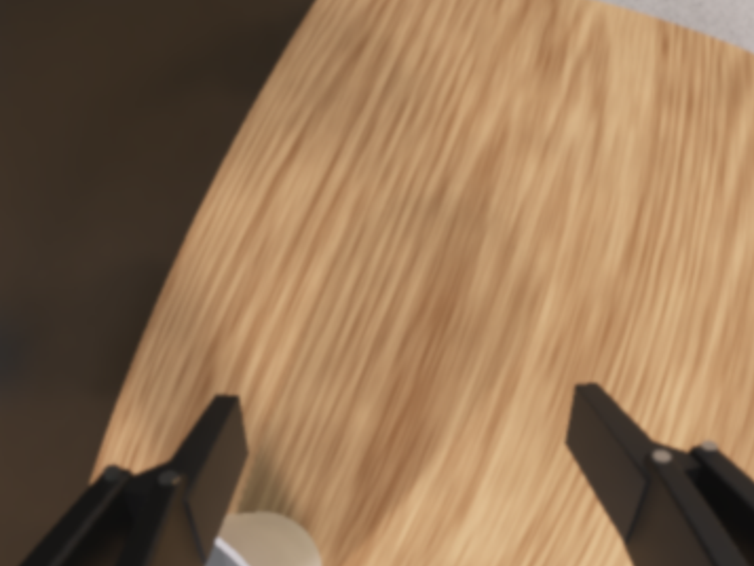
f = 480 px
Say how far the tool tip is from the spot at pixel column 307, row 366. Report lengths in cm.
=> 12.2
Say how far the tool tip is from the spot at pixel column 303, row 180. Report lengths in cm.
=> 18.4
